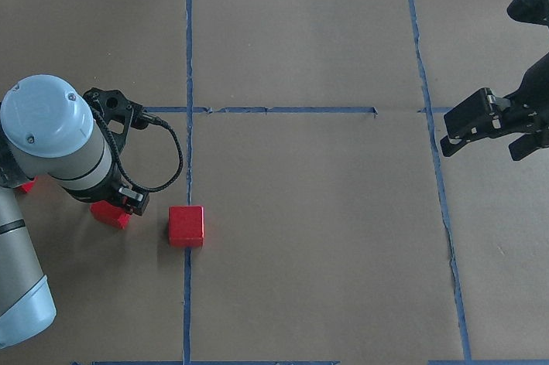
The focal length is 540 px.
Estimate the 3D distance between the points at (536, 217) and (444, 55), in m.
0.308
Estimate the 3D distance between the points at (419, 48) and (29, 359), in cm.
80.4
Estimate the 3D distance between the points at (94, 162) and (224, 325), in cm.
33.6
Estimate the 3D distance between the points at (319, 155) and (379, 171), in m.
0.098
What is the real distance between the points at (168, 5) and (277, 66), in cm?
22.9
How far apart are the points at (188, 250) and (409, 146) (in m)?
0.397
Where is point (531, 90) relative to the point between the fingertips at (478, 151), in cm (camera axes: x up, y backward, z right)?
5.2, 11.6, -1.0
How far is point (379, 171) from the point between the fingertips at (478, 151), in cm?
23.5
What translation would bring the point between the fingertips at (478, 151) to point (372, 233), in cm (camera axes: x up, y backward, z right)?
-11.8, -19.4, -6.2
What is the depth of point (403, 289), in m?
0.797
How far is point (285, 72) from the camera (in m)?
0.926
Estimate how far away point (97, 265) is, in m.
0.805
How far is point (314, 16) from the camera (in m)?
0.970
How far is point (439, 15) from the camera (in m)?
0.971
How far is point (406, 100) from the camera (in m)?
0.903
